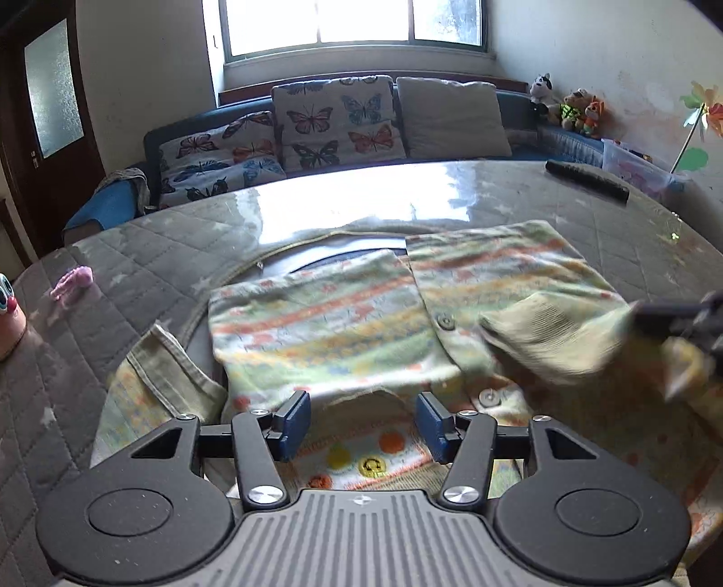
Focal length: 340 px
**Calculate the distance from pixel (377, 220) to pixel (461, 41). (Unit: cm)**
283.2 cm.

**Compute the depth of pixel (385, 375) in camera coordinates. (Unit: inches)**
7.8 in.

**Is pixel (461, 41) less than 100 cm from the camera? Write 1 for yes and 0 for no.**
0

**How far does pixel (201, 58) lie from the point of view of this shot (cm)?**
123.1 cm.

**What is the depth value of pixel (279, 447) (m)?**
0.094 m.

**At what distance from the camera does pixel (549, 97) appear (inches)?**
62.0 in.

